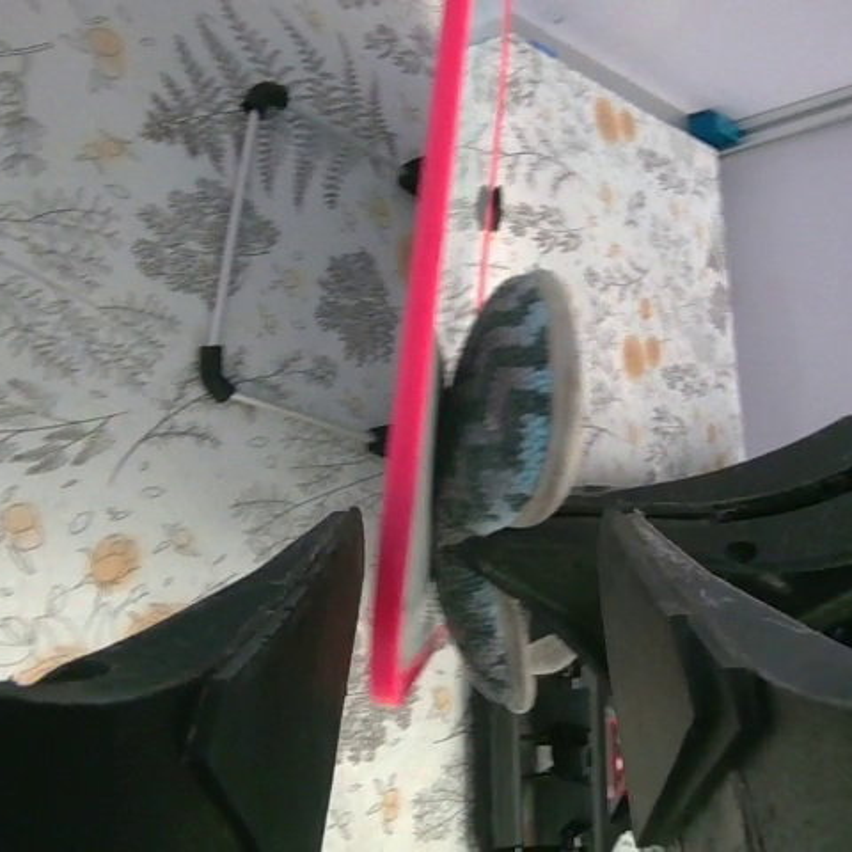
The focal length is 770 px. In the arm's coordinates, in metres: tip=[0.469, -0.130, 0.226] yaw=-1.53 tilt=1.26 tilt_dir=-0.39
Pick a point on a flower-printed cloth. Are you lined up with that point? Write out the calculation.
Flower-printed cloth: at (13, 492)
Going straight down, the gripper lands at: (39, 546)
Gap right in the picture ≈ -0.011 m
Gap up in the picture ≈ 0.018 m
Picture right, in the arm's axes = (cos(yaw), sin(yaw)) = (cos(-1.53), sin(-1.53)) = (0.041, -0.999)
Picture up, in the arm's axes = (-sin(yaw), cos(yaw)) = (0.999, 0.041)
Move = gap right × picture right + gap up × picture up = -0.011 × (0.041, -0.999) + 0.018 × (0.999, 0.041) = (0.018, 0.012) m
Goal = tip + move = (0.469, -0.130) + (0.018, 0.012) = (0.487, -0.118) m
Distance to move = √(0.018² + 0.012²) = 0.022 m
Lined up (within 0.02 m)? 0.022 ≥ 0.02, so no
